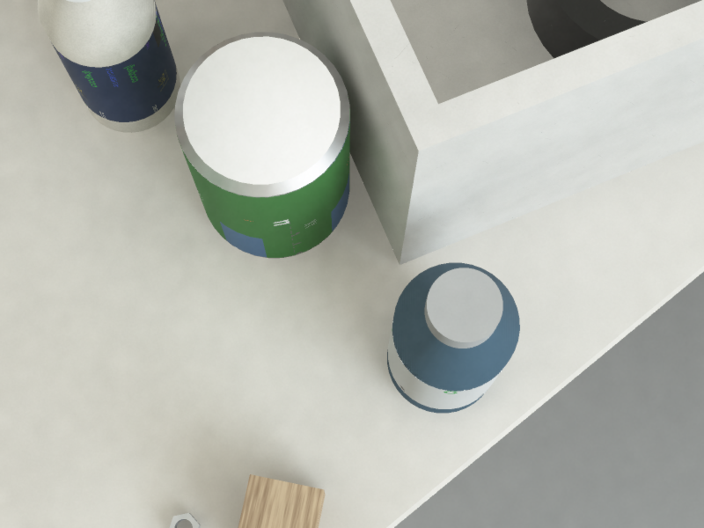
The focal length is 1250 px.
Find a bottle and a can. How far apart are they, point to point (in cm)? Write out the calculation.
Bottle: at (451, 336), depth ≈ 48.5 cm
Can: at (267, 142), depth ≈ 51.8 cm
Gap across the image ≈ 10.8 cm
Depth gap = 51.8 − 48.5 = 3.3 cm
Total distance = √(gap across the image² + depth gap²) = √(10.8² + 3.3²) = 11.3 cm
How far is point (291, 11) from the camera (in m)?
0.638
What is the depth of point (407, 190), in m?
0.509
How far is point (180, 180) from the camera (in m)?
0.629
